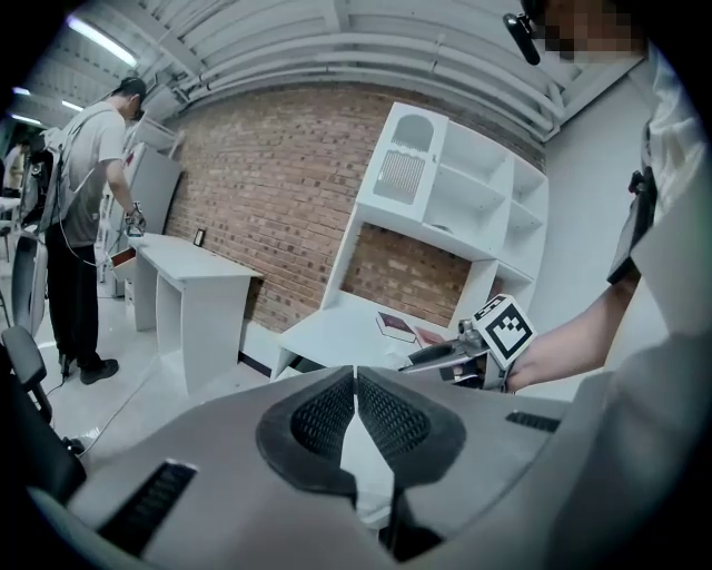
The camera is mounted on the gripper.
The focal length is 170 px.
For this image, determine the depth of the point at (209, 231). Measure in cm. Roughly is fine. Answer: approximately 114 cm
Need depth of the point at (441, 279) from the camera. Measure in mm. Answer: approximately 968 mm
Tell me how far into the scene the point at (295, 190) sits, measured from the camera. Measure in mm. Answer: approximately 1035 mm
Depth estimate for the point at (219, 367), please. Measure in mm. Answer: approximately 881 mm
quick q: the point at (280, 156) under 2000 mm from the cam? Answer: yes
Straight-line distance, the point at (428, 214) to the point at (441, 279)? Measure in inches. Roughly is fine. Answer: approximately 16 in
